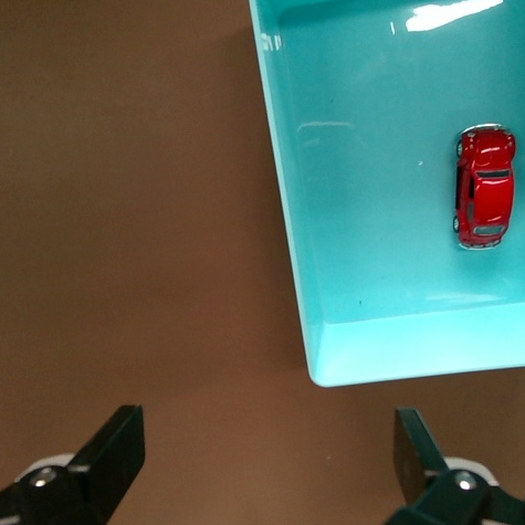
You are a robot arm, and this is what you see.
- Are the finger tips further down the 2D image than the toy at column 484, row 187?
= Yes.
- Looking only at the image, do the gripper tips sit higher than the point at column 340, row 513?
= Yes.
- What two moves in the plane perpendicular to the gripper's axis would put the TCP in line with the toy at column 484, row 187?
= Right 17.2 cm; up 10.0 cm.
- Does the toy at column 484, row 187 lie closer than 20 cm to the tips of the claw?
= No.
